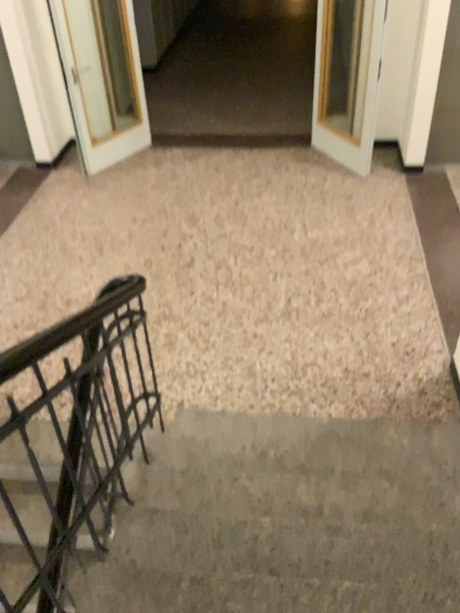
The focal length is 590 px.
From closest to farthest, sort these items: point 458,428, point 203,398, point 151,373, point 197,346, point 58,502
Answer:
point 58,502 → point 151,373 → point 458,428 → point 203,398 → point 197,346

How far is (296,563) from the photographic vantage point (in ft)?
6.53

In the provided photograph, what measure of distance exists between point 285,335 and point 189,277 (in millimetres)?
971

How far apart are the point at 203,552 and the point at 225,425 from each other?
1.07 meters

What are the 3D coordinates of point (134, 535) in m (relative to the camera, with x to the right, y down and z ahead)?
(-0.35, 0.84, 2.17)

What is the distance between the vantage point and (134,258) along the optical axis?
4720mm

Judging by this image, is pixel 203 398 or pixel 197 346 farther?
pixel 197 346

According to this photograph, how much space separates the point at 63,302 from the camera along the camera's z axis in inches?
170

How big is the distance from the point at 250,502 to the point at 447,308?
234 centimetres

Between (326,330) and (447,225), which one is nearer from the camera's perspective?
(326,330)

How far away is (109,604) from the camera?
1.80 m

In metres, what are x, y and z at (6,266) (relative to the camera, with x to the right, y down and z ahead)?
(-1.77, -0.31, 4.69)

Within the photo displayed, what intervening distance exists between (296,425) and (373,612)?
1.38 meters

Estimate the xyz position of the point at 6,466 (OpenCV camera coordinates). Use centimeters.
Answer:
(-124, 89, 328)

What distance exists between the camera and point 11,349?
6.05 feet

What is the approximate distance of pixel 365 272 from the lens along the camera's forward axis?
14.6ft

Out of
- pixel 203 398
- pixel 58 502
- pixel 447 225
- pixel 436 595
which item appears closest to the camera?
pixel 436 595

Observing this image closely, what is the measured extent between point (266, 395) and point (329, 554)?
150 cm

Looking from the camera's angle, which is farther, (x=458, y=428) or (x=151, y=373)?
(x=458, y=428)

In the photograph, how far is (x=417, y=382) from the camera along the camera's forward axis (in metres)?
3.53

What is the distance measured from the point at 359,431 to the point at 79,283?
244cm

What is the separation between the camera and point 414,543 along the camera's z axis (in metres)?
2.11

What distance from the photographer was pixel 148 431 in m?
2.98
